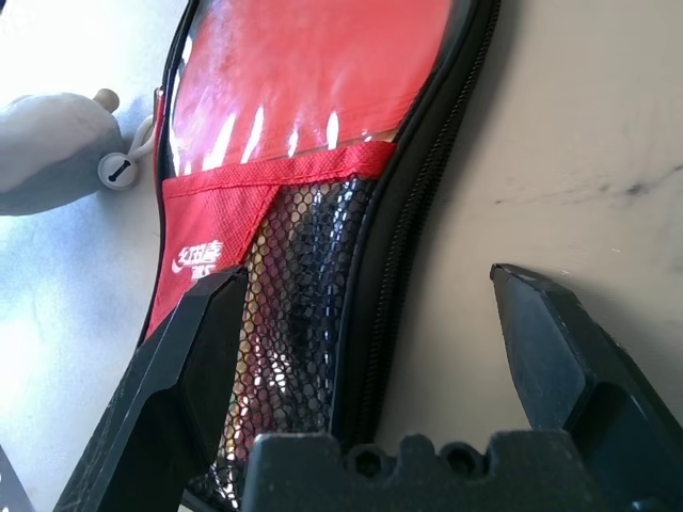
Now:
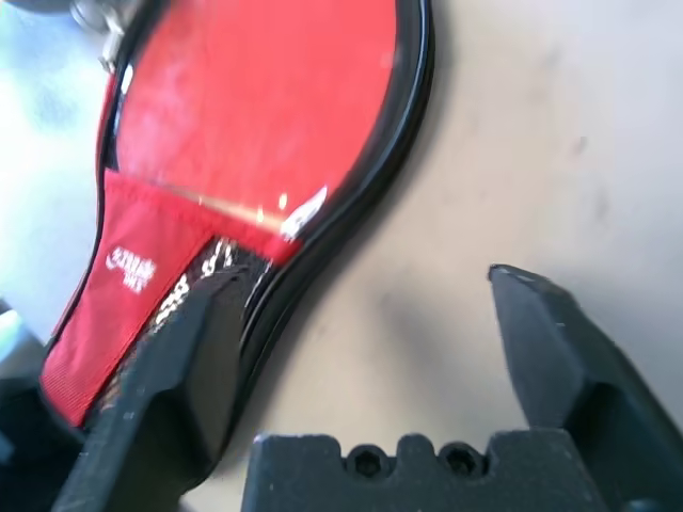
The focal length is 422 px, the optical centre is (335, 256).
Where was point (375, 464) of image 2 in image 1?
on the gripper
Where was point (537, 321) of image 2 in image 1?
on the gripper
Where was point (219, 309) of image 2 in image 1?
on the gripper
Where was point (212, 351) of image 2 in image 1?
on the gripper
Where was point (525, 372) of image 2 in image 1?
on the gripper
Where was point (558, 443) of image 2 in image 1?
on the gripper
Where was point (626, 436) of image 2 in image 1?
on the gripper
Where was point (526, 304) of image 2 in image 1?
on the gripper
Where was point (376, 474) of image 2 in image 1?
on the gripper
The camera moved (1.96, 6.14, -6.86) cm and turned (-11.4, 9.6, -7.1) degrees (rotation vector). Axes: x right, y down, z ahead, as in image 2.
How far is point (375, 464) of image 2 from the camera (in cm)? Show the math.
In image 1: it moves with the camera, so can't triangulate
Depth ≈ 6.4 cm
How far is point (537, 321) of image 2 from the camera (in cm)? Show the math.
In image 1: it moves with the camera, so can't triangulate
Depth ≈ 9.5 cm
